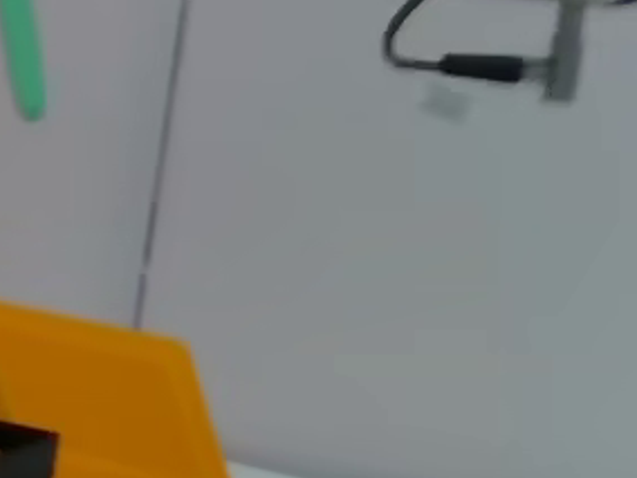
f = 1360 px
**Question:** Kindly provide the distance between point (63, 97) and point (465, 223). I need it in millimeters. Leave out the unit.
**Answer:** 268

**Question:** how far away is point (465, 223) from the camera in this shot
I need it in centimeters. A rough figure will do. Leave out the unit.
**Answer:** 90

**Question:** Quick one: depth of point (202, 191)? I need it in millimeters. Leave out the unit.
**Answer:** 955

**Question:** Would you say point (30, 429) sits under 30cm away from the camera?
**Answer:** No

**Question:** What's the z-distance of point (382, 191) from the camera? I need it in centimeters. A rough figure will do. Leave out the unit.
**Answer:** 91

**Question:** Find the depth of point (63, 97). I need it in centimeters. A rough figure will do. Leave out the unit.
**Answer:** 84

